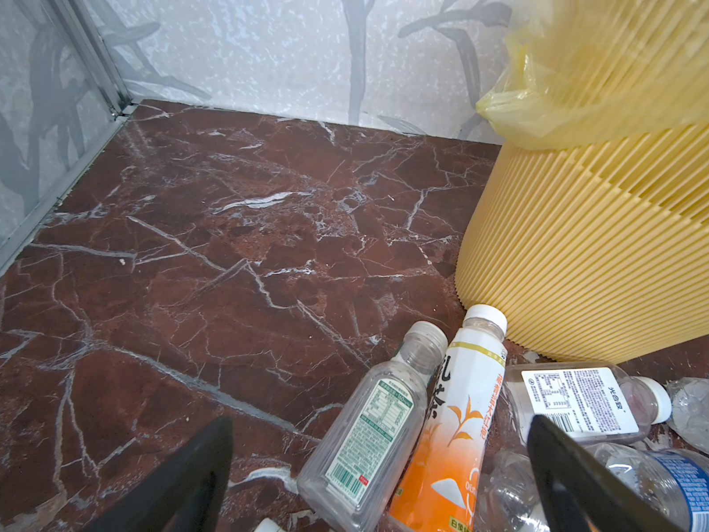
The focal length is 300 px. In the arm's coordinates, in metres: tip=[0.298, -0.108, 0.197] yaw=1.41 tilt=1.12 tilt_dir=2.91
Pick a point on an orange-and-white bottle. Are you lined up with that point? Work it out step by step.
Orange-and-white bottle: pixel (453, 428)
Going straight down, the gripper lands at: (346, 473)
Gap right in the image ≈ 0.079 m
Gap up in the image ≈ 0.027 m
Image right, in the arm's axes = (cos(yaw), sin(yaw)) = (cos(1.41), sin(1.41)) = (0.160, 0.987)
Image up, in the arm's axes = (-sin(yaw), cos(yaw)) = (-0.987, 0.160)
Move = gap right × image right + gap up × image up = 0.079 × (0.160, 0.987) + 0.027 × (-0.987, 0.160) = (-0.014, 0.082) m
New position = tip + move = (0.298, -0.108) + (-0.014, 0.082) = (0.284, -0.026) m
Distance to move = √((-0.014)² + 0.082²) = 0.083 m
Lined up (within 0.02 m)? 0.083 ≥ 0.02, so no
